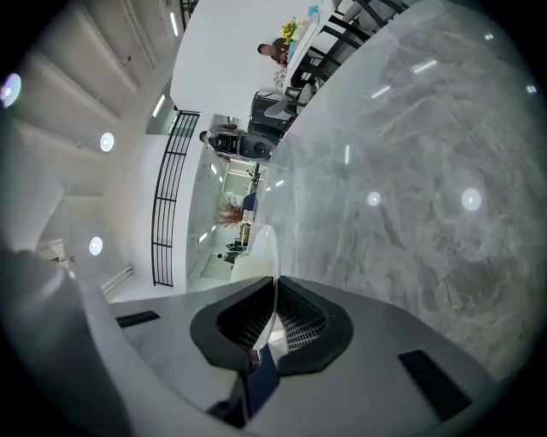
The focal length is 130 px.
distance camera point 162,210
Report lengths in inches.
132in

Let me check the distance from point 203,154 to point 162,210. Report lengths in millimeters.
2217mm

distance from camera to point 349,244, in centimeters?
13cm

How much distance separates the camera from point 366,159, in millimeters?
118mm

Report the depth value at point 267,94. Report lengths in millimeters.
2303mm

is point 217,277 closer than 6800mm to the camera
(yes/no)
Yes

